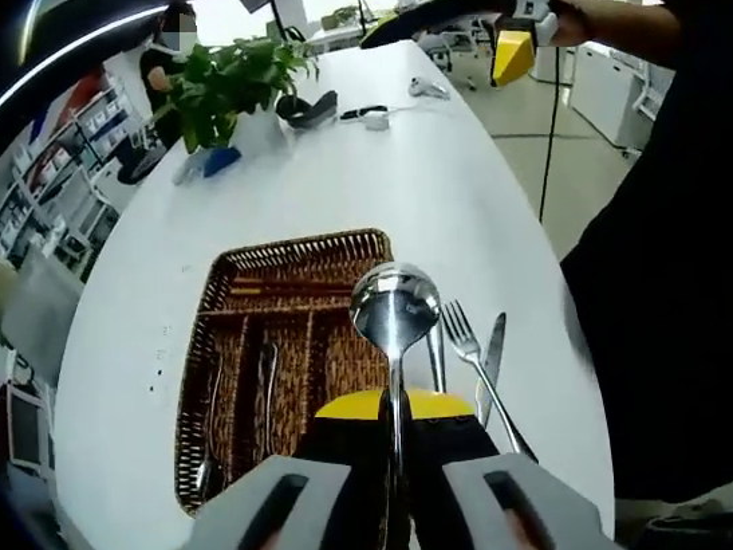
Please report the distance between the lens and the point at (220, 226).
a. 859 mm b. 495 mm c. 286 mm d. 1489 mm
b. 495 mm

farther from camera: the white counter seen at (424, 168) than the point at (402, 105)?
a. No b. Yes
a. No

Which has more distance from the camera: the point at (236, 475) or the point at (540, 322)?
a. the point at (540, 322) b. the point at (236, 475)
a. the point at (540, 322)

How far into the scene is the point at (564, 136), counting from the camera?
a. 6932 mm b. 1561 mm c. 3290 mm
b. 1561 mm

